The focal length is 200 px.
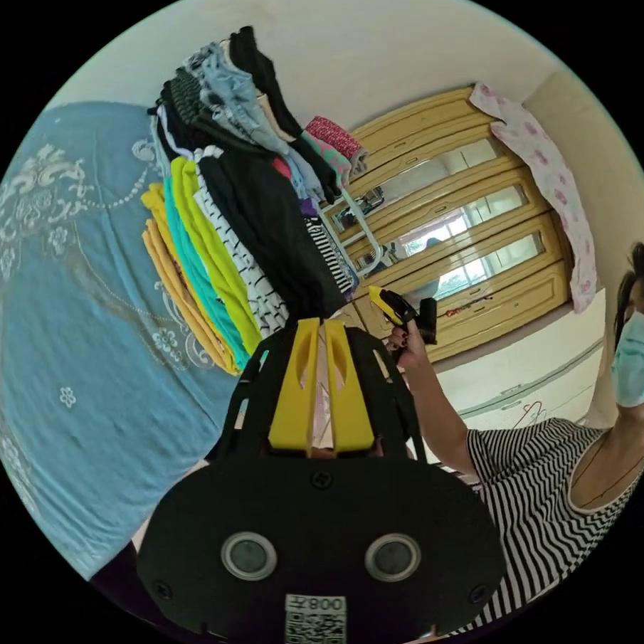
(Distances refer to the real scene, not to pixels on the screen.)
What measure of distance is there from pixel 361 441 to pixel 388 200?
1.58 meters

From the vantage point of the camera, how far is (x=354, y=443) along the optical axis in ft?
0.20

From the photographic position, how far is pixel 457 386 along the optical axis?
172.0 cm

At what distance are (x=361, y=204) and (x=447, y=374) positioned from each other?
1.72 meters

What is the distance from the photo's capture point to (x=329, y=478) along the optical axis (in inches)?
1.80

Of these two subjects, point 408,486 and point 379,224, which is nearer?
point 408,486

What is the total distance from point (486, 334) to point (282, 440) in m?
2.17

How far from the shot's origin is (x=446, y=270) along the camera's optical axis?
1407 mm

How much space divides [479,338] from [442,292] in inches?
25.27

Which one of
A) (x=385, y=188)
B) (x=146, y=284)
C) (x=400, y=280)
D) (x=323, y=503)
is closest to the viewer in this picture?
(x=323, y=503)

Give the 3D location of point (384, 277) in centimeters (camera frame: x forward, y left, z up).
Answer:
(146.6, -47.9, 34.6)

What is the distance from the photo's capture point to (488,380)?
1.58 meters

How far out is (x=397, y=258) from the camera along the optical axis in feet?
4.75

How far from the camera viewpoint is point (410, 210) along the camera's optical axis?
129.6 cm

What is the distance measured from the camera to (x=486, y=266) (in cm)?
139.6

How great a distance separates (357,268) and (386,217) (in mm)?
448

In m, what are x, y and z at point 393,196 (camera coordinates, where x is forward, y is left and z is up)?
(1.238, -0.522, 0.914)

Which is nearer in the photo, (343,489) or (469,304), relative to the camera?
(343,489)

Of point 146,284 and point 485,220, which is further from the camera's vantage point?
point 485,220

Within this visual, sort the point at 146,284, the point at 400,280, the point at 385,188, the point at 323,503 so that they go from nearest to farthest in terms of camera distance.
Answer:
the point at 323,503 → the point at 146,284 → the point at 385,188 → the point at 400,280

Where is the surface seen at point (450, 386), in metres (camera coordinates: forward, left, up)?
(1.743, -1.325, -0.650)

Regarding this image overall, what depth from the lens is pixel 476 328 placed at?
154.6 centimetres

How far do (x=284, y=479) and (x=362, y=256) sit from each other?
60.47 inches
